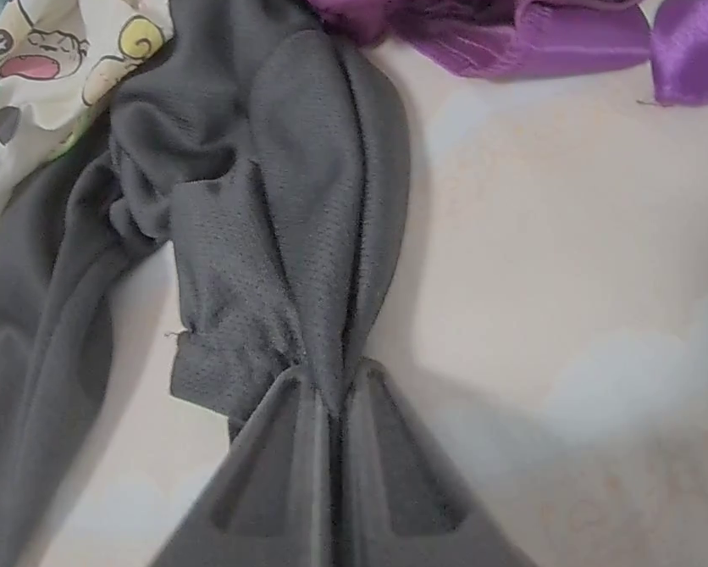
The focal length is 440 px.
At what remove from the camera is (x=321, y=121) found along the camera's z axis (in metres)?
0.102

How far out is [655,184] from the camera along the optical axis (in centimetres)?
8.1

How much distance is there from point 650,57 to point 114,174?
0.569ft

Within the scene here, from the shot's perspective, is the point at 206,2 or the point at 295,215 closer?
the point at 295,215

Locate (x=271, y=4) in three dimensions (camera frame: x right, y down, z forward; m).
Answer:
(-0.027, -0.090, 0.122)

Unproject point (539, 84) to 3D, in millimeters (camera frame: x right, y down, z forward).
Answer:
(51, -50, 104)

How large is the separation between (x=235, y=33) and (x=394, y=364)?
4.35 inches

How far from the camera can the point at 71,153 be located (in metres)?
0.147

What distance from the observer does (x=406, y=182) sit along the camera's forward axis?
106mm

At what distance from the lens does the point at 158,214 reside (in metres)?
0.134

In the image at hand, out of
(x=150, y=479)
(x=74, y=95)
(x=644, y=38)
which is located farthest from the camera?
(x=74, y=95)

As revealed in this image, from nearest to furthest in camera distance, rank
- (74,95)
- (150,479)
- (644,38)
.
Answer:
(644,38) < (150,479) < (74,95)

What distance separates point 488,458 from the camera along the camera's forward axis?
0.079 meters

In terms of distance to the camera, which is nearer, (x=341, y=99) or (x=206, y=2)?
(x=341, y=99)

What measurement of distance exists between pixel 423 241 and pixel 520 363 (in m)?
0.036

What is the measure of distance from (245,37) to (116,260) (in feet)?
0.285

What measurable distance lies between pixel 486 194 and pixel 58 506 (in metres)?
0.147

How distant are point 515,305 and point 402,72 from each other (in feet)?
0.280

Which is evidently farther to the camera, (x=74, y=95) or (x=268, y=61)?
(x=74, y=95)

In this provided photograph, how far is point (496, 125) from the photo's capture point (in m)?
0.106

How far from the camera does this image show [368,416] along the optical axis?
0.079 metres

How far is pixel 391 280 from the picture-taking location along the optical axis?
9.8 cm

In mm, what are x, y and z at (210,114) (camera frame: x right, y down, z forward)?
(-46, -51, 127)
